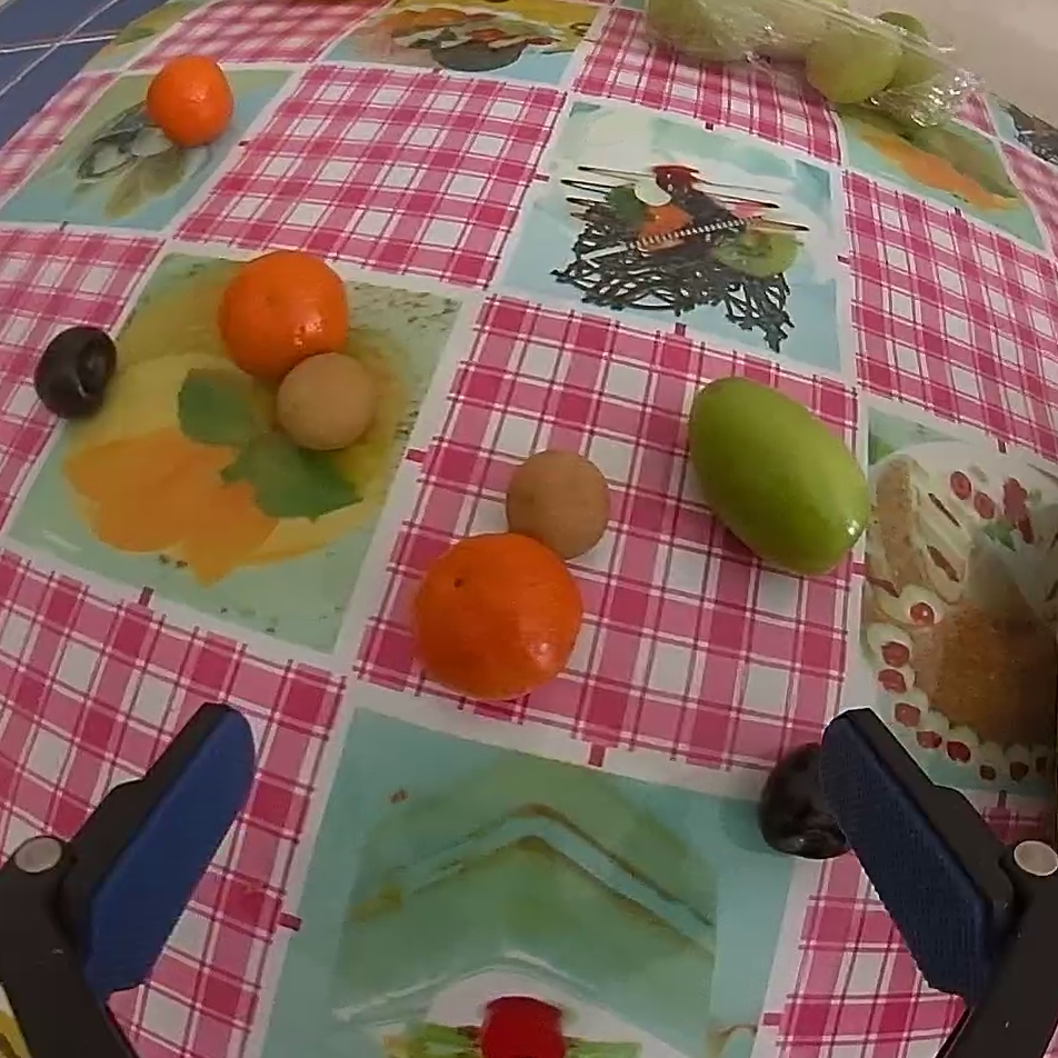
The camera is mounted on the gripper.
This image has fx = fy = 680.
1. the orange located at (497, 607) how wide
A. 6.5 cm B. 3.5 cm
B. 3.5 cm
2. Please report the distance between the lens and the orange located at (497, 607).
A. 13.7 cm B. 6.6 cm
A. 13.7 cm
